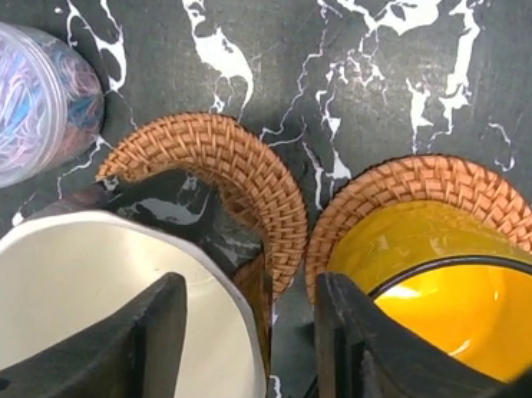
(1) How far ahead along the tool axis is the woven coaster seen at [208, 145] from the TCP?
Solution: About 3.8 inches.
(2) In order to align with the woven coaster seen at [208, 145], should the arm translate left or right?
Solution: Hmm, left.
